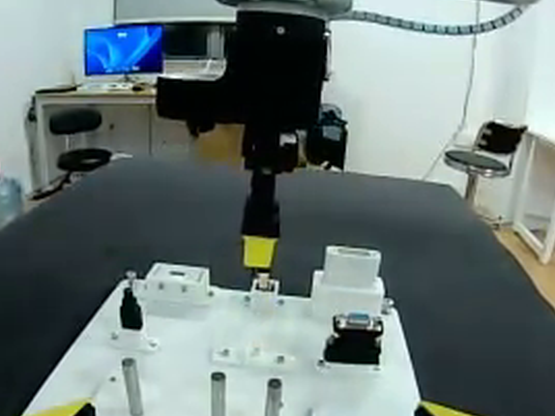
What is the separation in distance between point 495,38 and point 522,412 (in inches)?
122.34

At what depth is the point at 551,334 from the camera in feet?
1.166

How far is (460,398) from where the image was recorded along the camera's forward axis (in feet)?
0.895

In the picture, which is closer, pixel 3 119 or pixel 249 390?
pixel 249 390

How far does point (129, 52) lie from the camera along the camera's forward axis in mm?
2807

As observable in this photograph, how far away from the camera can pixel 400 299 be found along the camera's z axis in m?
0.408

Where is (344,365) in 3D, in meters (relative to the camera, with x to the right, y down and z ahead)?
(0.049, 0.112, 0.297)

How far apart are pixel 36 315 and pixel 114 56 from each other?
290.5 centimetres

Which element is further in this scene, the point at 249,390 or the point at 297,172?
the point at 297,172

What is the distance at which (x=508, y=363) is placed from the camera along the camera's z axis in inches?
12.36

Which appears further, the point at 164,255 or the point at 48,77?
the point at 48,77

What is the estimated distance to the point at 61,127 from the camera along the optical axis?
1.974 meters

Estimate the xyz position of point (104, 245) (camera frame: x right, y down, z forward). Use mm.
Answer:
(-201, 41, 480)

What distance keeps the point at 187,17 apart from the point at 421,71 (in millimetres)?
1761

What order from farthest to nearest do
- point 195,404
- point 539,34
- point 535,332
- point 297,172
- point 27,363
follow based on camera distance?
point 539,34, point 297,172, point 535,332, point 27,363, point 195,404

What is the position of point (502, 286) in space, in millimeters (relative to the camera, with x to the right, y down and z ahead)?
(259, 84, 448)

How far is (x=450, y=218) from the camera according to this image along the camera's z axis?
66.9cm

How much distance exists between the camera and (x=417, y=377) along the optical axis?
0.293m

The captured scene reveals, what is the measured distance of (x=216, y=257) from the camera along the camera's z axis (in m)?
0.471

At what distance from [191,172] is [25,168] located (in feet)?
7.341

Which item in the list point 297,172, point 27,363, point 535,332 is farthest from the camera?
point 297,172

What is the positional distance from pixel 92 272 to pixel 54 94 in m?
2.544

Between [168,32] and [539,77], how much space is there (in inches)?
104.35
